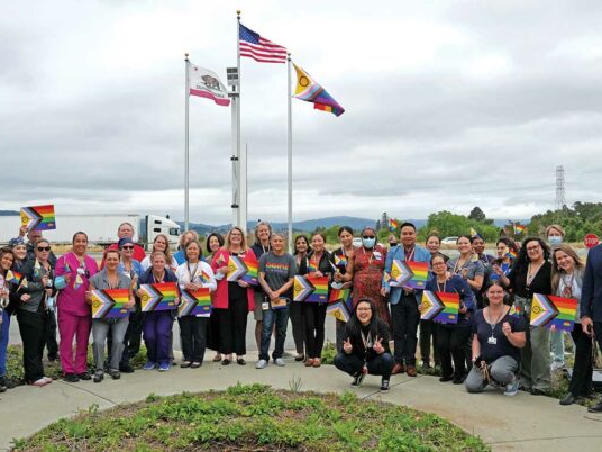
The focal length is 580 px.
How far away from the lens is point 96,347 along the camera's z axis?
745 cm

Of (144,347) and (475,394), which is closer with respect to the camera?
(475,394)

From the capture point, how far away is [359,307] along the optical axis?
706cm

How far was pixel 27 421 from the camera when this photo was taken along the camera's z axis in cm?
575

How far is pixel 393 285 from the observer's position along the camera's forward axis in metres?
7.87

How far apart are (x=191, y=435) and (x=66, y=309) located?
3244mm

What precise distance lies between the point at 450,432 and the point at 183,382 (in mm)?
3407

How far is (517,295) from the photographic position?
7.65 m

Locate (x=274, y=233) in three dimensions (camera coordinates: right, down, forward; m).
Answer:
(-0.40, 0.11, 8.69)

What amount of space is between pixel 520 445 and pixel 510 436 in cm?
23

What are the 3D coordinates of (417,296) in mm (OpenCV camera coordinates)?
(1569, 952, 7996)

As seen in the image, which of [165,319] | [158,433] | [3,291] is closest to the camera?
[158,433]

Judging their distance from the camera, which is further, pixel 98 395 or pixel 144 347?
pixel 144 347

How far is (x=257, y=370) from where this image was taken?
797cm

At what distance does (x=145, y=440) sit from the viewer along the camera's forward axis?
505 cm

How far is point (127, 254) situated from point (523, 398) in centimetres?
543

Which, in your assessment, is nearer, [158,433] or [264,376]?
[158,433]

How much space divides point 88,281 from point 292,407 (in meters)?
3.30

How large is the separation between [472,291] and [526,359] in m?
1.05

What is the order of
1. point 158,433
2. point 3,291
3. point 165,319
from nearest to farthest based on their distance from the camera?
point 158,433 → point 3,291 → point 165,319

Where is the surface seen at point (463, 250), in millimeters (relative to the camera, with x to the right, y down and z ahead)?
(2240, 335, 8207)

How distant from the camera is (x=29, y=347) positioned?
7.11 m

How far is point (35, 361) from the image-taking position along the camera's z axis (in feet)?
23.6
